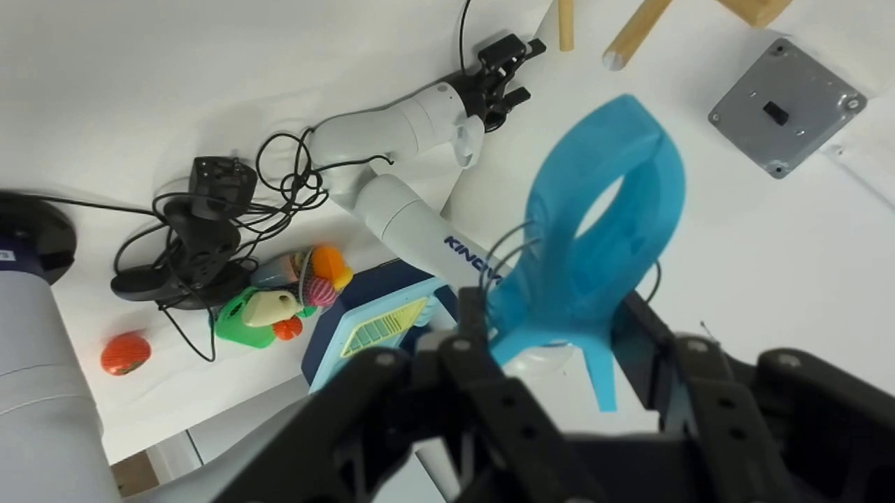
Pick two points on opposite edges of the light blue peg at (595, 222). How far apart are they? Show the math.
Real span ≈ 7.3 cm
Endpoints: (555, 341), (637, 100)
Apparent span = √((637 − 555)² + (341 − 100)²) = 255 px
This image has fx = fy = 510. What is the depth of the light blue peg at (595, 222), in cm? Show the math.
Depth = focal length × real span ÷ apparent span = 510 × 7.3 ÷ 255 = 14.6 cm
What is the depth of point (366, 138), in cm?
64.0
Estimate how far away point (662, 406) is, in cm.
12.9
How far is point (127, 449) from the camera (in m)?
1.06
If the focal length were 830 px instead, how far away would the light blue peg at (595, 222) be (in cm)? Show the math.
Depth = focal length × real span ÷ apparent span = 830 × 7.3 ÷ 255 = 23.8 cm
